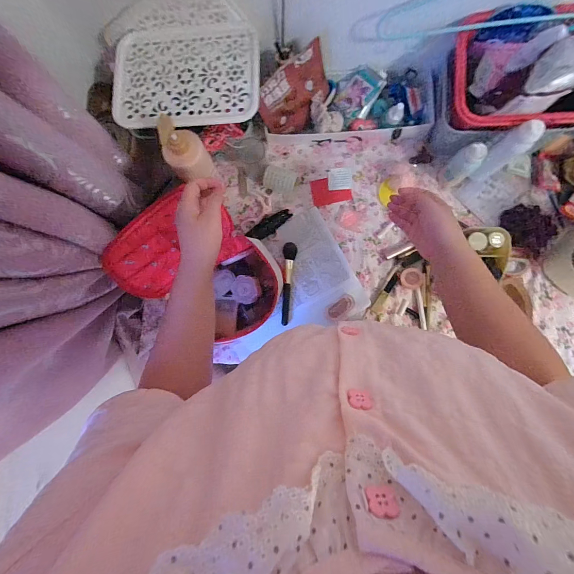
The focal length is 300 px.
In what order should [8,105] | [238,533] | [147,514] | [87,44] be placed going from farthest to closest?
[87,44]
[8,105]
[147,514]
[238,533]

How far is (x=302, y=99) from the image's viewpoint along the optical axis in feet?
1.852

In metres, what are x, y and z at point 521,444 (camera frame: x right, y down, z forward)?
(0.132, 0.089, 0.167)

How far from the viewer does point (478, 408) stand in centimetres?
18.8

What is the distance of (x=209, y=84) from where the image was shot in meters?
0.466

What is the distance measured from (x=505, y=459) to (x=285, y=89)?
1.967ft

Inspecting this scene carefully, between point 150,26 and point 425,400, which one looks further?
point 150,26

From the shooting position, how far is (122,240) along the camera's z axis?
0.447 m

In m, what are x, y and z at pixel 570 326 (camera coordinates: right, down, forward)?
(0.551, 0.078, 0.575)

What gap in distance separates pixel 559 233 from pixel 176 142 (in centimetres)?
71.4

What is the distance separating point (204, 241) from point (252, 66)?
12.35 inches

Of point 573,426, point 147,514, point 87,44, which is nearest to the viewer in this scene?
point 147,514

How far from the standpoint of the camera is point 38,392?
444 mm

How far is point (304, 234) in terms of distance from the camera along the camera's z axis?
62.2cm

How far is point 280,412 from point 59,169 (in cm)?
40.1

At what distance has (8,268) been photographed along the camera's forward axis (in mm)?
300

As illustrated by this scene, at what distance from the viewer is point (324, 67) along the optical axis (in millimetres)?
568

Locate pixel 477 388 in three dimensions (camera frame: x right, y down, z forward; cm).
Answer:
(12.9, 6.9, 20.0)

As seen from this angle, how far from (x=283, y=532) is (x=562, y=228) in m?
0.731

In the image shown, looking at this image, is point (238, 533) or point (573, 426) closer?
point (238, 533)

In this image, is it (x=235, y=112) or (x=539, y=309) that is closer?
(x=235, y=112)

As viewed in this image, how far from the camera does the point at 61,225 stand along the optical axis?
0.358m

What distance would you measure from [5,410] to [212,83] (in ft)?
1.813
